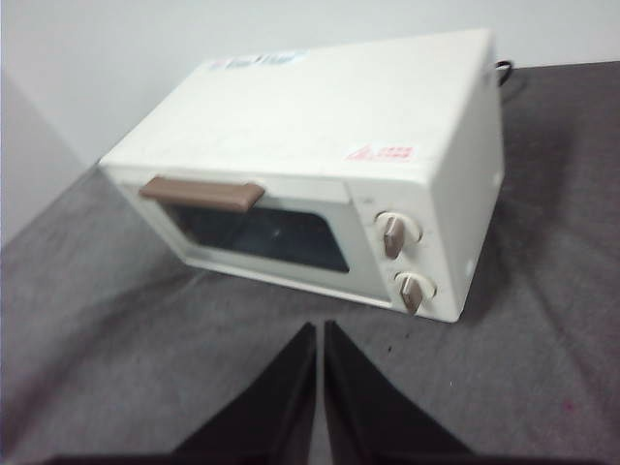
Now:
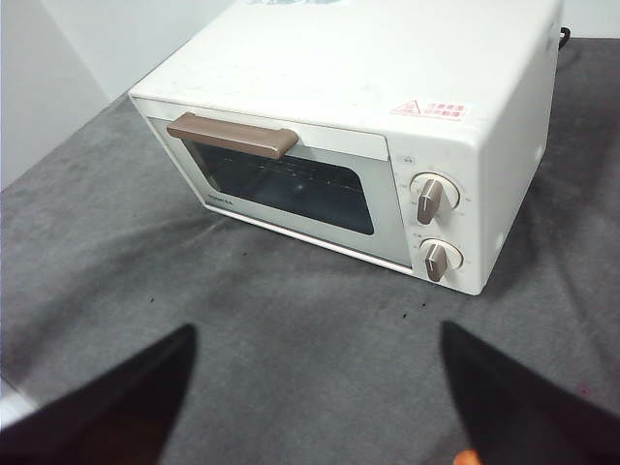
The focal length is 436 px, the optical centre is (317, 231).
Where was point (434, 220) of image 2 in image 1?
[402, 254]
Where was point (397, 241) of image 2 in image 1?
[373, 277]
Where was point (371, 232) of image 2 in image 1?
[346, 270]
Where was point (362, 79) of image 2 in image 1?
[319, 130]
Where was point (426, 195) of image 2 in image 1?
[389, 232]
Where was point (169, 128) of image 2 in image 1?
[141, 191]
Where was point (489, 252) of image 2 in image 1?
[461, 279]
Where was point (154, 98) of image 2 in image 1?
[124, 165]
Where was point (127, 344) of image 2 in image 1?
[115, 409]
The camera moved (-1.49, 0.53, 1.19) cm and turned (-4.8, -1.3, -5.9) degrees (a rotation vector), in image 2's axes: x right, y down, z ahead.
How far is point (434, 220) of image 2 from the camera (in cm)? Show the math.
Same point in image 1: (402, 254)
Lens distortion: small
Corrected for the turn = (402, 254) rotated by (4.8, 1.3, 5.9) degrees = (411, 227)
Disparity in x = 411 − 434 = -23 px
Pixels from centre = 411 − 317 = 94 px
Depth = (focal length × move right − pixels from centre × move ahead) ÷ disparity = (436 × (-1.49) − 94 × 1.19) ÷ (-23) = (-649.64 − 111.86) ÷ (-23) = -761.5 ÷ (-23) = 33.1 cm
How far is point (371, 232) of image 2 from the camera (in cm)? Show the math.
Same point in image 1: (346, 270)
Lens distortion: small
Corrected for the turn = (346, 270) rotated by (4.8, 1.3, 5.9) degrees = (354, 237)
Disparity in x = 354 − 371 = -17 px
Pixels from centre = 354 − 317 = 37 px
Depth = (focal length × move right − pixels from centre × move ahead) ÷ disparity = (436 × (-1.49) − 37 × 1.19) ÷ (-17) = (-649.64 − 44.03) ÷ (-17) = -693.67 ÷ (-17) = 40.8 cm
